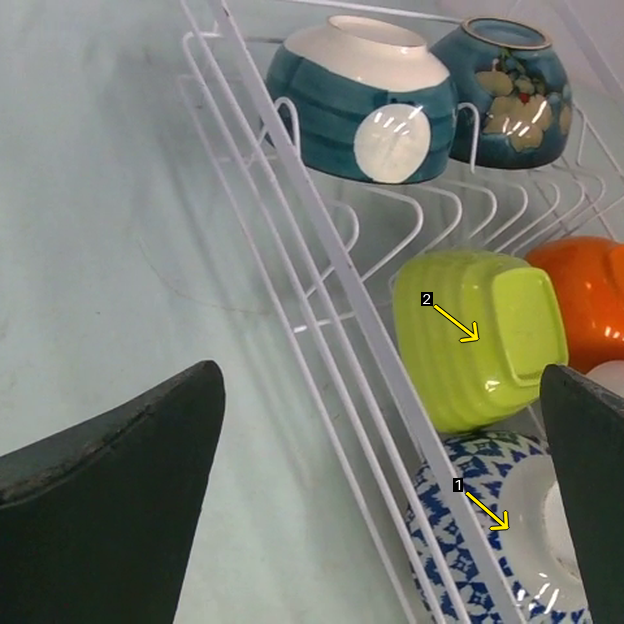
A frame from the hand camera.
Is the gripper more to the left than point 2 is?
yep
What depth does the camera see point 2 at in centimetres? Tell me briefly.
Approximately 27.0 centimeters.
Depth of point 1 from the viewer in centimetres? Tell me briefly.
That's 24.7 centimeters.
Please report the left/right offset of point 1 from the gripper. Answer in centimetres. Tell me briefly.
Estimate: 5.6 centimeters to the right.
